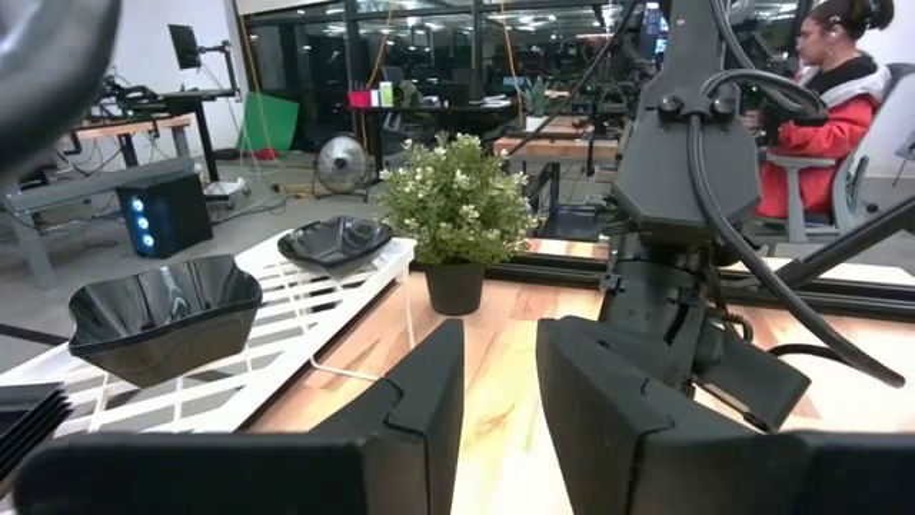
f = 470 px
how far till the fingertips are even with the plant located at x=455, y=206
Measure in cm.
40.5 cm ahead.
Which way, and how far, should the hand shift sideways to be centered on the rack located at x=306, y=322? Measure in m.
My estimate is 0.108 m left.
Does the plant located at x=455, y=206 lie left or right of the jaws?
I'd say left.
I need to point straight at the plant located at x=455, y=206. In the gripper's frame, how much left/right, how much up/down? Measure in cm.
It's 1.7 cm left and 6.1 cm down in the gripper's frame.
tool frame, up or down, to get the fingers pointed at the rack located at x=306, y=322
For pointing at the rack located at x=306, y=322, the required vertical shift in the end effector's frame is down.
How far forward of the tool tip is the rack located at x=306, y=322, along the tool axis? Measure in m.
That'd be 0.164 m.
